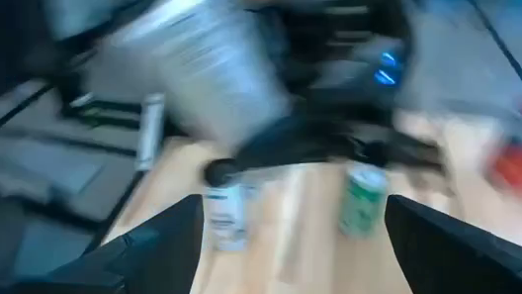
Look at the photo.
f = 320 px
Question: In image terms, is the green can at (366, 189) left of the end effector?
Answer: No

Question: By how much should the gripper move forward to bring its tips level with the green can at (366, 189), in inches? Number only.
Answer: 12.1

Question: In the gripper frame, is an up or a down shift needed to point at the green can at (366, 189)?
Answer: down

